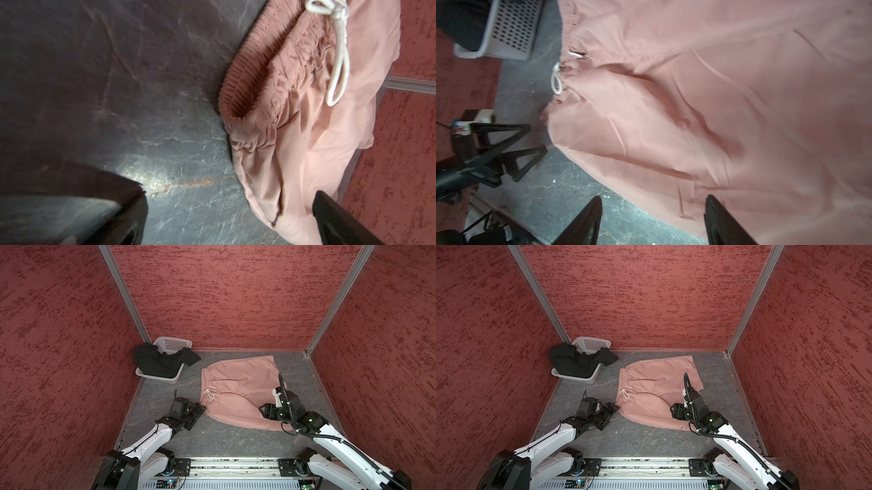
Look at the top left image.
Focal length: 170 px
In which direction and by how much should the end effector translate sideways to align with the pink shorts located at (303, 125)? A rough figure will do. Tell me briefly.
It comes to 6 cm to the right.
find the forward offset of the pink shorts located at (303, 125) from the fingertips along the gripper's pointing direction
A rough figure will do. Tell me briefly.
Approximately 6 cm.
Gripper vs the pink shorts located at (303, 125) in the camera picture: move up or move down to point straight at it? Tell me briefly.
I'd say up.
